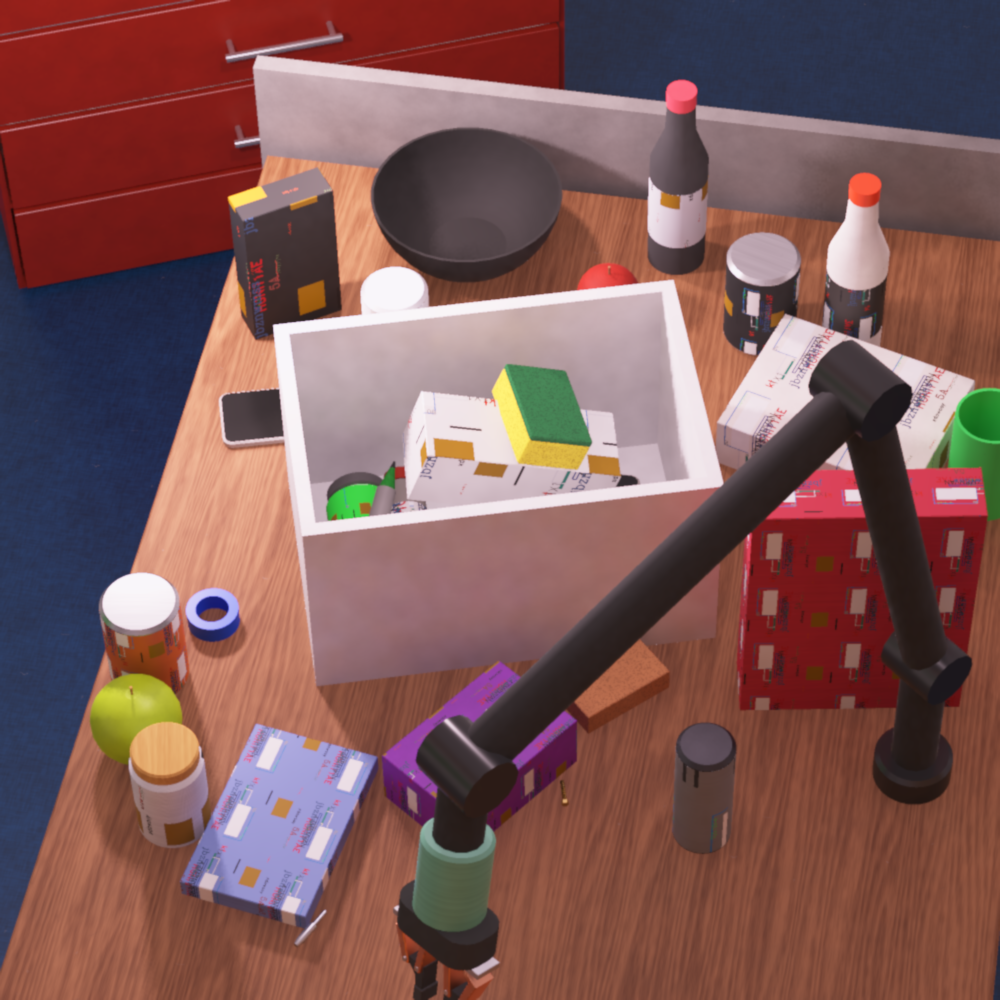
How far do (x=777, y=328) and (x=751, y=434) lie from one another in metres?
0.145

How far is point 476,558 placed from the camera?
3.024 m

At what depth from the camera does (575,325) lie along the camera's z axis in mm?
3173

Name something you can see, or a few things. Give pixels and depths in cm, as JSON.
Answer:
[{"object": "sponge", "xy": [542, 417], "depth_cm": 307.6}, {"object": "bowl", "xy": [466, 202], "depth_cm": 353.4}]

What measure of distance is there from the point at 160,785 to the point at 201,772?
0.041 m

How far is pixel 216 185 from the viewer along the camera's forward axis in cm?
444.7

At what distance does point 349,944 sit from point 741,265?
82.2 centimetres

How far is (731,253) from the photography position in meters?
3.339

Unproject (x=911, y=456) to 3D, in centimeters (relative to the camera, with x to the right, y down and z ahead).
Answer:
(39.7, -4.2, 322.9)

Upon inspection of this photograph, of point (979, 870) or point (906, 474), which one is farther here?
point (979, 870)

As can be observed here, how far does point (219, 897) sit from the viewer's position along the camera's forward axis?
9.733 ft

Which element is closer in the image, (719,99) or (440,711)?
(440,711)

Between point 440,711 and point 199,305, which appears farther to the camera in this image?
point 199,305

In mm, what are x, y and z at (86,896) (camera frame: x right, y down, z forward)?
(-369, 354, 2984)

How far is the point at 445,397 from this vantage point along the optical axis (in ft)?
10.194

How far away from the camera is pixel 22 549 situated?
4215 mm

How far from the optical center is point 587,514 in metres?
2.999

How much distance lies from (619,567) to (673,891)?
11.91 inches
